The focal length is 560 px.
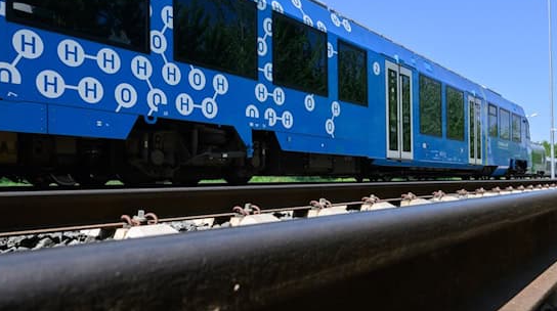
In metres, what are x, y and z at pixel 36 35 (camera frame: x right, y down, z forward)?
(-2.07, -1.04, 5.01)

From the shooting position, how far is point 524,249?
2527 millimetres

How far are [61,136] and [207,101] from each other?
5.56ft

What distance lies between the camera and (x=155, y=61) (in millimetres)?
6018

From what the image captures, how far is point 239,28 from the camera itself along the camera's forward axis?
715 cm

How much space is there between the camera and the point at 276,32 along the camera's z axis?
7.89 m

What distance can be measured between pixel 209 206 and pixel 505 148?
16586 mm

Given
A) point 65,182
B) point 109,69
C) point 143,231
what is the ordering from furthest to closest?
point 65,182
point 109,69
point 143,231

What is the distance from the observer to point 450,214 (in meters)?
1.66

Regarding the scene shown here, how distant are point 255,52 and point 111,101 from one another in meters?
2.43

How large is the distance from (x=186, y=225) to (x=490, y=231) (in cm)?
254

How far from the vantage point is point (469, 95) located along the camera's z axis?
619 inches

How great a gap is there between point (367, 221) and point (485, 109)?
17193mm

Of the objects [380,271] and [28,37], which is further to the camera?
[28,37]

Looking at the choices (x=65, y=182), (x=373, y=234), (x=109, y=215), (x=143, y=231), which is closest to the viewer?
(x=373, y=234)

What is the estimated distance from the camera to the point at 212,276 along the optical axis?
80 cm

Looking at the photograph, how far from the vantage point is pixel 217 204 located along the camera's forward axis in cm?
510

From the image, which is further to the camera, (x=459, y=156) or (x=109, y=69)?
(x=459, y=156)

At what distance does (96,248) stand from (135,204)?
384cm

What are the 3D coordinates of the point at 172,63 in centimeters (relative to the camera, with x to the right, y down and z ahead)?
(-115, -101, 623)

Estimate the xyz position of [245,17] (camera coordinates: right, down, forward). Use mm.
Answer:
(-424, -1804, 7285)

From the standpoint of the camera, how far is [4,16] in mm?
4784

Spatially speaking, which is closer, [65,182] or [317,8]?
[65,182]
